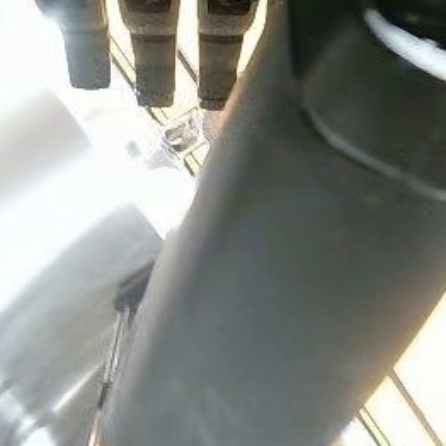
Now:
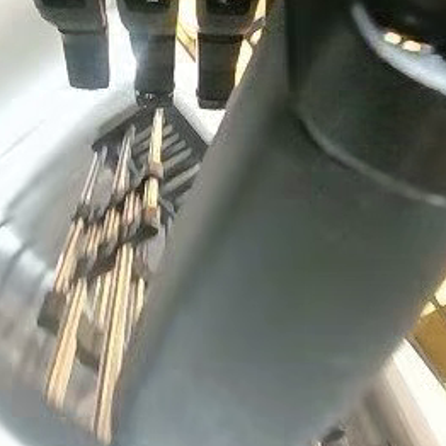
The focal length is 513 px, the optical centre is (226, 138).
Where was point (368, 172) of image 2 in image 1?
on the gripper
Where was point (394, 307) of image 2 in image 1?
on the gripper
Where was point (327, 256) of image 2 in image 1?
on the gripper
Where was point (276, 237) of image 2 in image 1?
on the gripper
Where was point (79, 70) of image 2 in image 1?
on the gripper
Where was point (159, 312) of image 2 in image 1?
on the gripper
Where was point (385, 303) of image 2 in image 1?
on the gripper
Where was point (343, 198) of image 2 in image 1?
on the gripper
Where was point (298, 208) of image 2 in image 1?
on the gripper
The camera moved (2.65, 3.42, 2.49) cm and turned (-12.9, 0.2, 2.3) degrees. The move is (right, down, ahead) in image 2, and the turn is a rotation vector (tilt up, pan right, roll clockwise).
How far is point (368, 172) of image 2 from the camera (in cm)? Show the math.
Match in image 1: it moves with the camera, so can't triangulate
Depth by eye ≈ 5.7 cm
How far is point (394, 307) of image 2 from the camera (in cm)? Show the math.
Match in image 1: it moves with the camera, so can't triangulate
Depth by eye ≈ 6.8 cm
